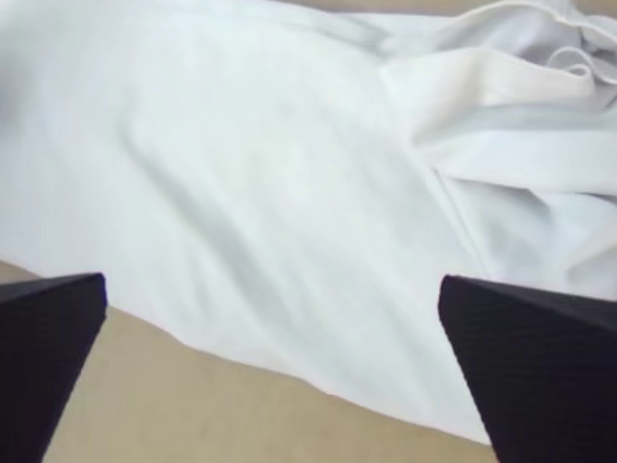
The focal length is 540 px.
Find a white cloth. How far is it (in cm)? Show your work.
Location: (268, 156)
Edge pixels: (284, 372), (386, 15)
Apparent span = √((386 − 284)² + (372 − 15)²) = 371 px
True span ≈ 20.9 cm
Depth = focal length × true span ÷ apparent span = 540 × 20.9 ÷ 371 = 30.4 cm
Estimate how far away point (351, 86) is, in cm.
28.8
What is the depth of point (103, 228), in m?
0.324
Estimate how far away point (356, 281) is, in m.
0.272
